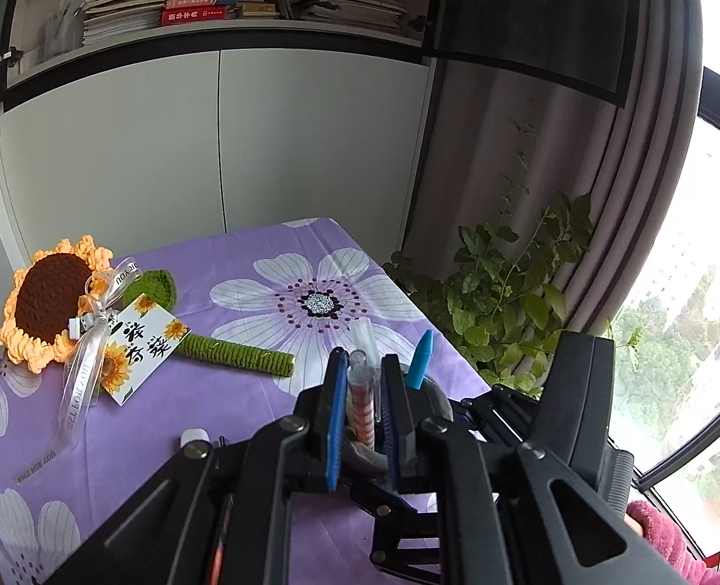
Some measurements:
Operator: Of the two, the surface at (148,110) and the surface at (306,351), which is closest to the camera?
Robot: The surface at (306,351).
Operator: What depth does the camera see the surface at (356,238) at?
Robot: 90.1 cm.
Operator: what is distance of the surface at (438,288) to the camera
Robot: 67.3 cm.
Operator: The surface at (478,62) closer than 30 cm to the lens?
Robot: No.
Operator: Estimate depth: the surface at (604,90).
Robot: 34.3 cm.
Operator: Tell me the distance from the viewpoint to the surface at (247,389).
Robot: 27.3 cm.
Operator: Give an estimate of the distance between the surface at (306,351) and the surface at (356,238).
Robot: 62.4 cm.
Operator: What's the length of the vector from the surface at (247,389) to the surface at (438,288)?
Robot: 49.7 cm.
